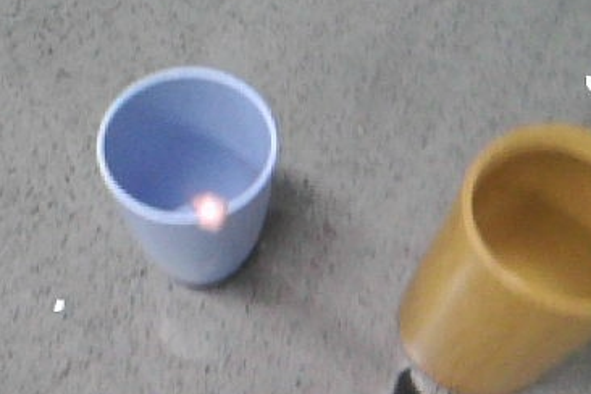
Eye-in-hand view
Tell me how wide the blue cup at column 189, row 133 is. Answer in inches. 2.9 in or so.
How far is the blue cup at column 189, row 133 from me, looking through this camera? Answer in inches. Around 15.3 in.
